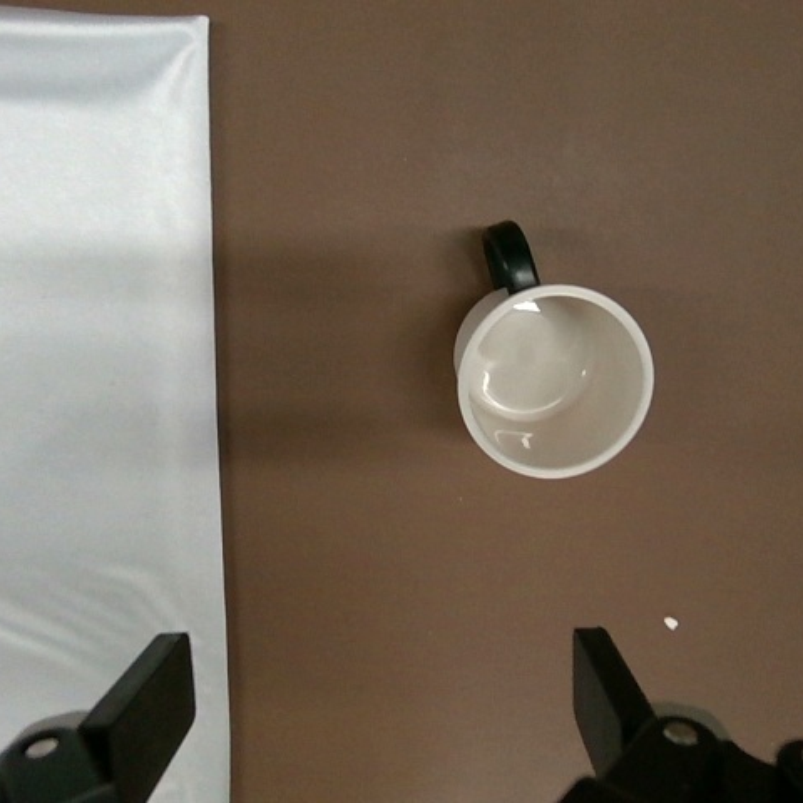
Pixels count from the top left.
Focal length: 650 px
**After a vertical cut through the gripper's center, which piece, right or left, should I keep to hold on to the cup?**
Right.

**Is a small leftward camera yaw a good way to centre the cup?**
No.

